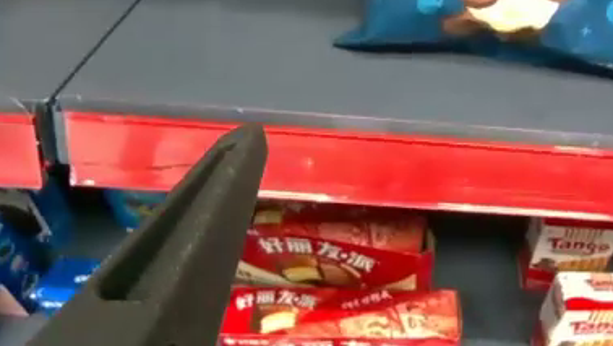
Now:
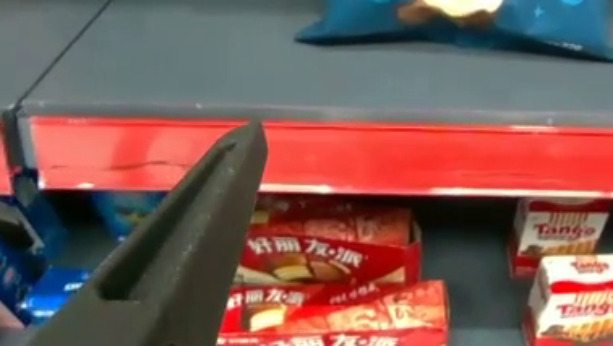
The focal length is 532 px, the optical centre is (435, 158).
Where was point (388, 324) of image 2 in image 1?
[400, 332]
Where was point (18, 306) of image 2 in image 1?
[24, 294]
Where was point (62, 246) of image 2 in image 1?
[70, 234]
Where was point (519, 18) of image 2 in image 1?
[566, 36]
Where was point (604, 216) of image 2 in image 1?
out of view
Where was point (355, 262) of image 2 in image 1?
[367, 267]
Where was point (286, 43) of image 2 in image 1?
[322, 48]
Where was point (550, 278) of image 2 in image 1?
[565, 294]
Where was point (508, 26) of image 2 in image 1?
[554, 44]
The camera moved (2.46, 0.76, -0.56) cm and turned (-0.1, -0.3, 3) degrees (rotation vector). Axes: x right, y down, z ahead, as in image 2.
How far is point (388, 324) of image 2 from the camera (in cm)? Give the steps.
In image 1: (400, 332)
Lens distortion: small
With the camera's turn undone = (400, 332) rotated by (0.1, 0.3, -3) degrees = (412, 332)
Parallax in x = 412 - 388 = 24 px
Pixels from centre = 412 - 435 = -23 px
Depth = (focal length * move right - pixels from centre * move ahead) / parallax = (532 * 2.46 - (-23) * (-0.56)) / 24 = (1308.72 - 12.88) / 24 = 1295.84 / 24 = 54.0 cm
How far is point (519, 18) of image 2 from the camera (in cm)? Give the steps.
In image 1: (566, 36)
Lens distortion: small
With the camera's turn undone = (566, 36) rotated by (0.1, 0.3, -3) degrees = (562, 28)
Parallax in x = 562 - 519 = 43 px
Pixels from centre = 562 - 435 = 127 px
Depth = (focal length * move right - pixels from centre * move ahead) / parallax = (532 * 2.46 - 127 * (-0.56)) / 43 = (1308.72 - (-71.12)) / 43 = 1379.84 / 43 = 32.1 cm
